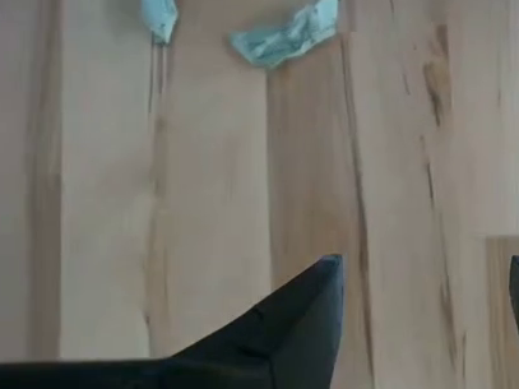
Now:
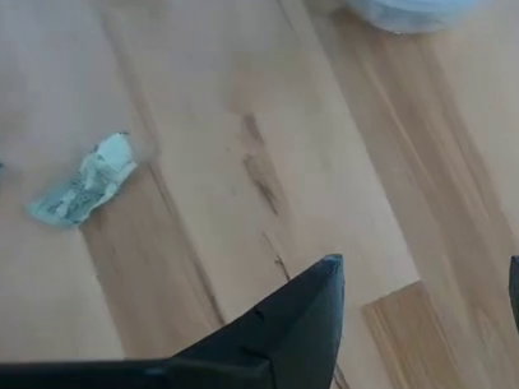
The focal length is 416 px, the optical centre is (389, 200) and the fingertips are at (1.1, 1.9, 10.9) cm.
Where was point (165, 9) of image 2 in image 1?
out of view
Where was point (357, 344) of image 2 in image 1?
[471, 269]
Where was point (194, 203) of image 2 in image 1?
[369, 87]
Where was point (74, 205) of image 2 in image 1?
[270, 49]
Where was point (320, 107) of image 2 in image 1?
[508, 38]
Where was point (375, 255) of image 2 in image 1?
[514, 197]
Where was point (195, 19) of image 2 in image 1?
out of view
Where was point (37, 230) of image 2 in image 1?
[232, 62]
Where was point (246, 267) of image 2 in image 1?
[397, 162]
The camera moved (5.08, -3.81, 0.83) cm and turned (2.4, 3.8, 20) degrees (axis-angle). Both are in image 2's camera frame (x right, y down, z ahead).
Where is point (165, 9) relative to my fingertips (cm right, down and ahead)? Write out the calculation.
In image 1: out of view, so can't triangulate
Estimated depth: about 20.2 cm
Right of the camera: about -11.1 cm
Down from the camera: about -9.4 cm
Offset = (right, down, depth) - fingertips = (-11.1, -9.4, 20.2) - (1.1, 1.9, 10.9) = (-12.2, -11.3, 9.3) cm
If I closed now, would that point be between the fingertips? no
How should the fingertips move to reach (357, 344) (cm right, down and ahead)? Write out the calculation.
In image 1: (471, 269)
Lens distortion: small
Corrected for the turn = (471, 269) rotated by (-2.4, -3.8, -20) degrees = (465, 258)
Shift in x = 465 - 357 = 108 px
Pixels from centre = 465 - 389 = 76 px
Depth = (focal length * move right - pixels from centre * move ahead) / shift = (416 * 5.08 - 76 * 0.83) / 108 = (2113.28 - 63.08) / 108 = 2050.2 / 108 = 19.0 cm
Right of the camera = (x - centre x) * depth / focal length = (357 - 389) * 19.0 / 416 = -1.5 cm
Down from the camera = (y - centre y) * depth / focal length = (344 - 200) * 19.0 / 416 = 6.6 cm
Offset = (right, down, depth) - fingertips = (-1.5, 6.6, 19.0) - (1.1, 1.9, 10.9) = (-2.6, 4.7, 8.1) cm
If I closed now, would that point be between the fingertips? no
